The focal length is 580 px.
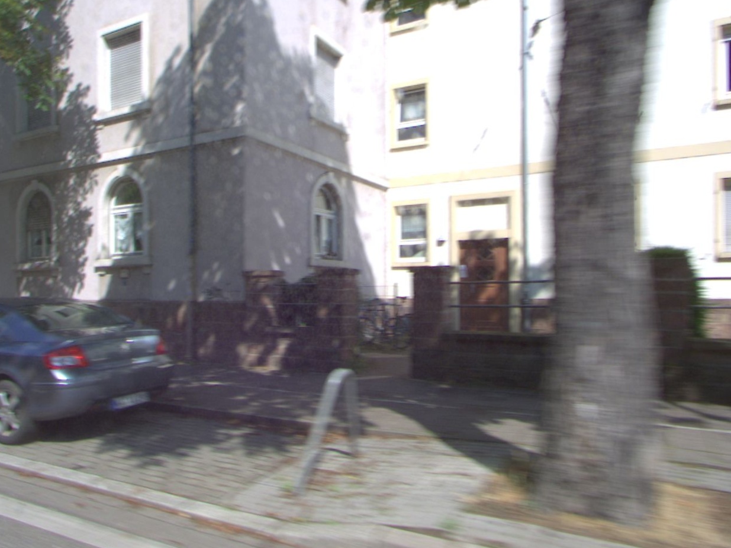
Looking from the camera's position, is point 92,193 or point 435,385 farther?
point 92,193

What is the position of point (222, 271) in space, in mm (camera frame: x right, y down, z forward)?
(-2632, -31, 10522)

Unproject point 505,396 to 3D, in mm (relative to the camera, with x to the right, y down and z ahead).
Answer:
(1782, 1524, 7630)

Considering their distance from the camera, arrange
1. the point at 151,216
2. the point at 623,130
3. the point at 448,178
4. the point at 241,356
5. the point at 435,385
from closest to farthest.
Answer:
the point at 623,130, the point at 435,385, the point at 241,356, the point at 151,216, the point at 448,178

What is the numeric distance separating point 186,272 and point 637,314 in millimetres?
8987

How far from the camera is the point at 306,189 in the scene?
39.8 ft

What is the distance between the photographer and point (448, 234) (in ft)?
48.8

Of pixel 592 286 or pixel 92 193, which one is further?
pixel 92 193

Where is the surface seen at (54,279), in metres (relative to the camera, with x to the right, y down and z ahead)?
(-7.17, 0.10, 12.85)

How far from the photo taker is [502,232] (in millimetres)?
14218

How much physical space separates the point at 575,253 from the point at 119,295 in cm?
1046

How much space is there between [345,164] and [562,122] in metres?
10.3

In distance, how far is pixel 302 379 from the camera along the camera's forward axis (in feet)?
29.8

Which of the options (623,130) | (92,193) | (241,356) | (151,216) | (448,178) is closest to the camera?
(623,130)

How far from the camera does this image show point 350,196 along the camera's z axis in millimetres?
13748

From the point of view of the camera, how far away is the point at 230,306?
34.0ft

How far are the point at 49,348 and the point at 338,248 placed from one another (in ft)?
27.7

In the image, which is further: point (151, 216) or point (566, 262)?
point (151, 216)

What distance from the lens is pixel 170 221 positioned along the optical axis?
11112 millimetres

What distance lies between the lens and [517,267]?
14019 mm

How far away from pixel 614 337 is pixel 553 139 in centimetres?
121

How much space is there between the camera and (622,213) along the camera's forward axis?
11.4 ft

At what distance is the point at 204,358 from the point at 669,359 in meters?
7.41
